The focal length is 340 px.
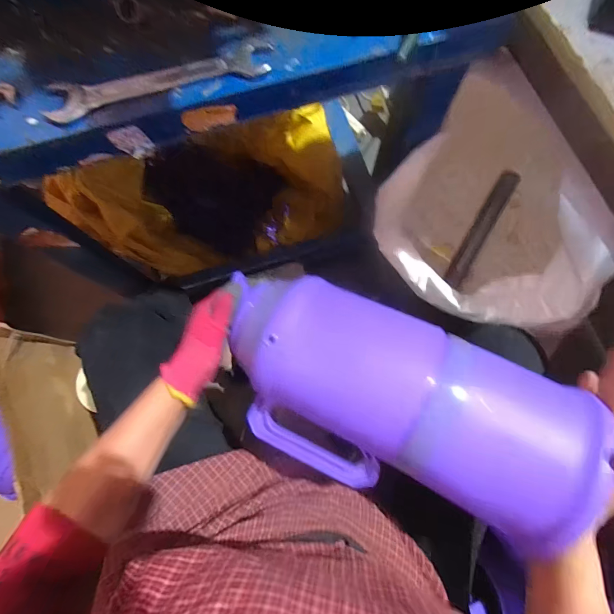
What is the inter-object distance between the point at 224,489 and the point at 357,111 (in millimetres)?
1121

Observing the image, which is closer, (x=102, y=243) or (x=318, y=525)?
(x=318, y=525)

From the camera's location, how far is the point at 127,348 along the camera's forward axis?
423 mm

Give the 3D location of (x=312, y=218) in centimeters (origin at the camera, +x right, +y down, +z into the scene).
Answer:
(1.5, -22.5, 87.1)

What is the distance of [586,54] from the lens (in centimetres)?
34.5

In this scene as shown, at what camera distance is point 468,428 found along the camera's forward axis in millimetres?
303

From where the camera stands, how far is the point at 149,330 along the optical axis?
1.474ft

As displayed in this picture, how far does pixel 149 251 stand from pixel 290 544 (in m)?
0.565

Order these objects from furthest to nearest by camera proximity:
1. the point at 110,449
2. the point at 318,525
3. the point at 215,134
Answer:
the point at 215,134 → the point at 318,525 → the point at 110,449

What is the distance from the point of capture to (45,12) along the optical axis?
1.138ft

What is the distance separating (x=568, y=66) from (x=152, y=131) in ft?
1.431

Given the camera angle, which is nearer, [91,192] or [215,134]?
[91,192]

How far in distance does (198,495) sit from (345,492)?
18.3cm

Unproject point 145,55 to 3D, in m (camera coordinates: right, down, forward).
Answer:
(-0.162, -0.252, 0.342)

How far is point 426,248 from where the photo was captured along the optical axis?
0.600 metres

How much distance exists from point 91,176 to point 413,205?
21.99 inches

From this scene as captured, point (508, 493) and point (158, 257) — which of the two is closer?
point (508, 493)

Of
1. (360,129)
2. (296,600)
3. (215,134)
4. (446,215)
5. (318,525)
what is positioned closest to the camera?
(296,600)

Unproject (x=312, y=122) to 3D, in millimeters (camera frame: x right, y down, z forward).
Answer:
(13, -412, 762)

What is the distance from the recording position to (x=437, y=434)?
12.14 inches

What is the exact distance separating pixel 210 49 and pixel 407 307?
676 millimetres

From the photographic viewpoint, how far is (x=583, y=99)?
35.1 cm

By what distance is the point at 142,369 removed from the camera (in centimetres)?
44.6
